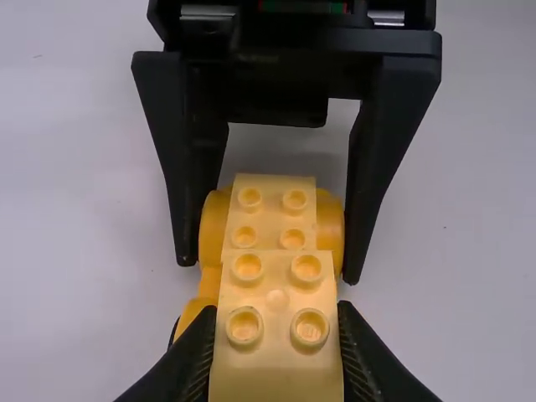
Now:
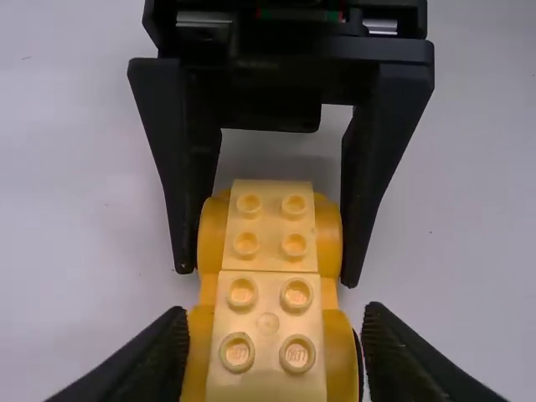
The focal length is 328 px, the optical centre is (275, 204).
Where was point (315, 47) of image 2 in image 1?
[319, 36]
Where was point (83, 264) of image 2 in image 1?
[85, 259]
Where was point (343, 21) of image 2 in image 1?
[348, 13]
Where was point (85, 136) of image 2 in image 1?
[90, 132]
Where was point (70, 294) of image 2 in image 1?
[72, 289]
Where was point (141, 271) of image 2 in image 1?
[143, 267]
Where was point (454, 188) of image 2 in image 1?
[464, 184]
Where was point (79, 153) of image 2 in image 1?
[83, 149]
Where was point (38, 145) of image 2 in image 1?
[43, 141]
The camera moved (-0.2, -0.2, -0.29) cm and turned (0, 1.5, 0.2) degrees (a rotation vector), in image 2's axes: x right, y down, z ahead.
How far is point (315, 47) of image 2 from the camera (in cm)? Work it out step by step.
Same point in image 1: (319, 36)
Lens distortion: small
Corrected for the turn = (319, 36) rotated by (0, -1.5, -0.2) degrees = (310, 36)
Shift in y = 36 − 47 = -11 px
Pixels from centre = 36 − 204 = -168 px
Depth = (focal length × move down − pixels from centre × move ahead) ÷ shift = (328 × (-0.2) − (-168) × (-0.29)) ÷ (-11) = (-65.6 − 48.72) ÷ (-11) = -114.32 ÷ (-11) = 10.4 cm
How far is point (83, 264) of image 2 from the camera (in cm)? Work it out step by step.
Same point in image 1: (85, 259)
Lens distortion: small
Corrected for the turn = (85, 259) rotated by (0, -1.5, -0.2) degrees = (74, 261)
Shift in x = 74 − 83 = -9 px, too small to triangulate
Estimated depth ≈ 14.6 cm
